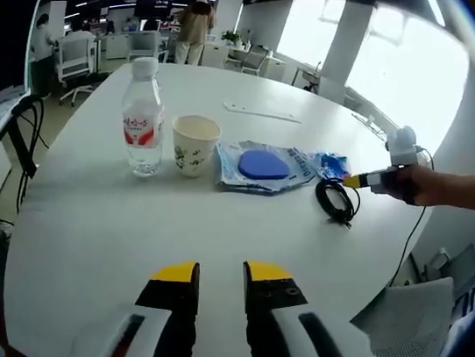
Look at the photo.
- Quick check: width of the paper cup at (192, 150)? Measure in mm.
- Maybe 58 millimeters.
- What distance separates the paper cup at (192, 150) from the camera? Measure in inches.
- The paper cup at (192, 150) sits about 10.0 inches away.
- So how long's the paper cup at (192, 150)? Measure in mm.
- Best guess, 98 millimeters.
